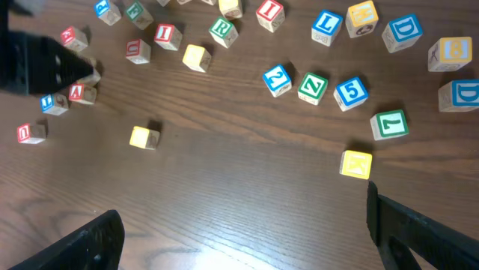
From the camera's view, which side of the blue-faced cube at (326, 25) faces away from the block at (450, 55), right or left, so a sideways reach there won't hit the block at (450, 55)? Left.
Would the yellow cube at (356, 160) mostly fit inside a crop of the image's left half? No.
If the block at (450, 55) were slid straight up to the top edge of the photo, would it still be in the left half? No.
